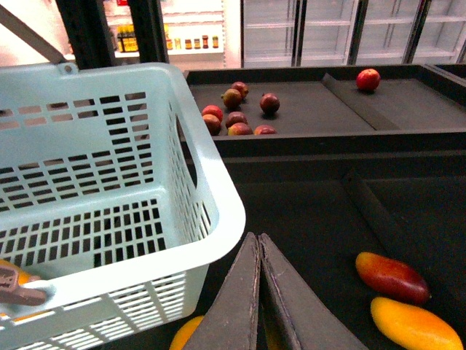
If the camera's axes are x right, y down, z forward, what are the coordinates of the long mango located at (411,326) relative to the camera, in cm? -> [26.7, 22.1, 43.0]
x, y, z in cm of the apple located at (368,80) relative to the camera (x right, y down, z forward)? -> [61.5, -44.7, 131.4]
